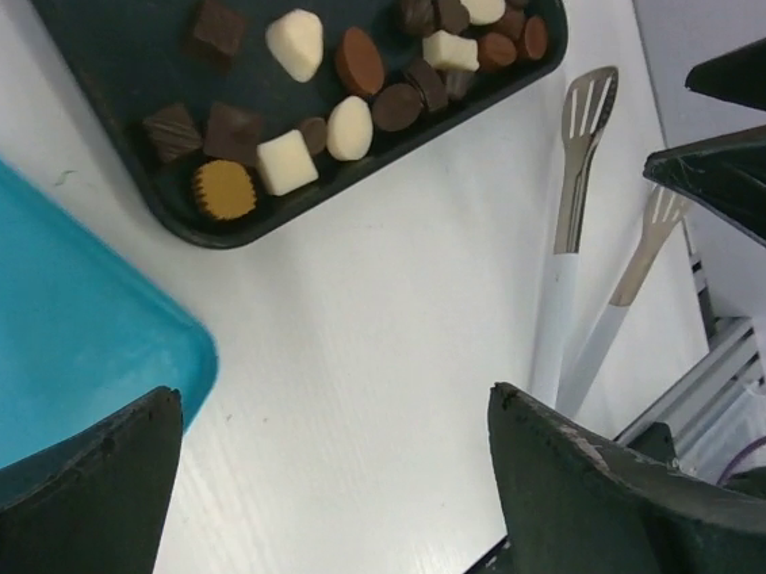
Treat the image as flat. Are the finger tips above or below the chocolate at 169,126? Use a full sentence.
The finger tips appear below the chocolate at 169,126 in the image.
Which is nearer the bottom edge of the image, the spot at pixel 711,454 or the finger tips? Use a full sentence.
The spot at pixel 711,454 is closer to the bottom edge than the finger tips.
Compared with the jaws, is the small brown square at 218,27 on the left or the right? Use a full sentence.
Relative to my fingers, the small brown square at 218,27 is on my left.
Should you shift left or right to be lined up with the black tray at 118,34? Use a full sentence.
The side of the gripper that the black tray at 118,34 is on is the left.
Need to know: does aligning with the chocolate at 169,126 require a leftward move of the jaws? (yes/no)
Yes
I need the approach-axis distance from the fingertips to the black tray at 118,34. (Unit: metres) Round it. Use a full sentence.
The forward distance from the fingertips along the gripper's axis to the black tray at 118,34 is 0.20 m.
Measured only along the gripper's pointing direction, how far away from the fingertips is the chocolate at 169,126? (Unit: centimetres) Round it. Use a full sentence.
The fingertips would draw even with the chocolate at 169,126 after a forward move of 16 cm.
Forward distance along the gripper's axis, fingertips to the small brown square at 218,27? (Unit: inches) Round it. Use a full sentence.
In the pointing direction, the distance still to close between the jaws and the small brown square at 218,27 is 8 in.
